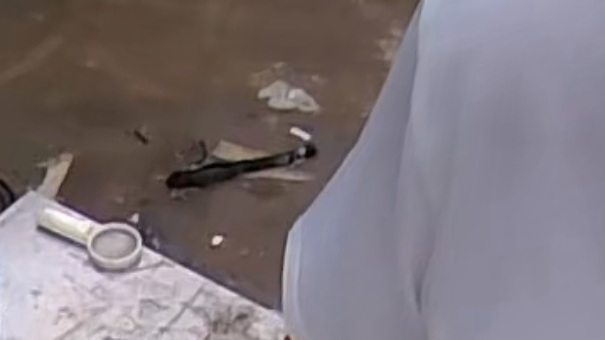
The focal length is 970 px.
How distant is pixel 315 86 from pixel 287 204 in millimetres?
443

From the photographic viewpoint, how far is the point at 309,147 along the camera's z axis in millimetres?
2536

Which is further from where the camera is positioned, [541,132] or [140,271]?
[140,271]

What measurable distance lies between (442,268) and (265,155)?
7.438ft

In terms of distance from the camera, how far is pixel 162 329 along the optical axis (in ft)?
4.095

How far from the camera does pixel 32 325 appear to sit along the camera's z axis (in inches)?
48.50

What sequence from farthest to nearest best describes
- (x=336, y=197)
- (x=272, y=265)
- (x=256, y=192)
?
(x=256, y=192) > (x=272, y=265) > (x=336, y=197)

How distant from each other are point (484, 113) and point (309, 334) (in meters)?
0.201

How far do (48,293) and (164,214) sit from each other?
3.235 ft

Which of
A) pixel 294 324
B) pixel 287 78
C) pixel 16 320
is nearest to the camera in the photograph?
pixel 294 324

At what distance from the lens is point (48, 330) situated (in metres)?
1.230

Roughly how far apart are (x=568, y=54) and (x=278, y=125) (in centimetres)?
237.8

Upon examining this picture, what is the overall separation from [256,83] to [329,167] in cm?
52.3

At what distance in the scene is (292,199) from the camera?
7.839 feet

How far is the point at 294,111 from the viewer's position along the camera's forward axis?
103.48 inches

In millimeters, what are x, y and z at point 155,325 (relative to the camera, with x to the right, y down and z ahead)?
(-189, 201, 1249)

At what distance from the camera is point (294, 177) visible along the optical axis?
8.078ft

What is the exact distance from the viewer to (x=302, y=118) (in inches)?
103.18

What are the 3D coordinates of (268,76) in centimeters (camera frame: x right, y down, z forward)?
(-10.0, -27.7, 287.2)

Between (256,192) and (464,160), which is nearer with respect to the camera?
(464,160)

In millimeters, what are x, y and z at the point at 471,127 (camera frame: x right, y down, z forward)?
(46, -12, 267)

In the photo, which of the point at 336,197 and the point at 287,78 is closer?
the point at 336,197

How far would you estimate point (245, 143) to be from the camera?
2.563m
